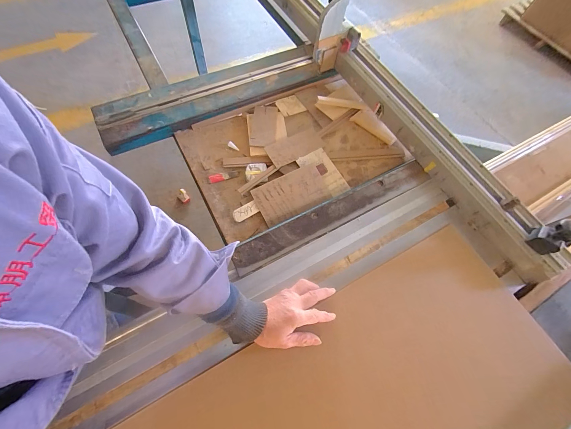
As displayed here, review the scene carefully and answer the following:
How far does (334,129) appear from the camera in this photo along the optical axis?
2.437ft

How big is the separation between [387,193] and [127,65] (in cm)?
198.1

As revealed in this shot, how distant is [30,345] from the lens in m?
0.175

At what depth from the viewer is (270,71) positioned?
77.8 cm

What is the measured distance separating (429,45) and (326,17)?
6.959 feet

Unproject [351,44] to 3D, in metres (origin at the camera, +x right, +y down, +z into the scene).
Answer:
(0.189, -0.481, 0.749)

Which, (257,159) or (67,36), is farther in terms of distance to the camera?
(67,36)

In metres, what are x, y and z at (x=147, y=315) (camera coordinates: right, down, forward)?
(-0.258, 0.188, 0.493)

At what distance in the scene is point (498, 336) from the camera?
49.4 cm

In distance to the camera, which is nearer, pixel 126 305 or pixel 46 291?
pixel 46 291

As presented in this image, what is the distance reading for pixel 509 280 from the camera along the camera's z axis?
0.547m

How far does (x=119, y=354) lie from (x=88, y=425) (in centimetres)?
9.8

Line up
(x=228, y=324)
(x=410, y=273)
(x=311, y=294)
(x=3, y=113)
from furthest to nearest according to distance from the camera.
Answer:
(x=410, y=273), (x=311, y=294), (x=228, y=324), (x=3, y=113)

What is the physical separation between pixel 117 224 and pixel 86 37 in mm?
2149

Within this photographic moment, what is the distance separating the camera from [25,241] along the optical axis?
0.177 metres

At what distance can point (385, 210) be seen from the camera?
611 mm

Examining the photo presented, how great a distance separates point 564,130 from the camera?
2.781 feet

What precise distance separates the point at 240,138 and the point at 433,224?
20.50 inches

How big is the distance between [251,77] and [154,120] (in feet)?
0.969

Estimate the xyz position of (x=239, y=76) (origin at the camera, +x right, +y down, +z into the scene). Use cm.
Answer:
(-13.0, -39.0, 74.6)

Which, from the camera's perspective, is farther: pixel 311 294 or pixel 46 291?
pixel 311 294

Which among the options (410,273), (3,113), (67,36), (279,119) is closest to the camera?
(3,113)

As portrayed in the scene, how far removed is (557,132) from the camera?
2.744 feet
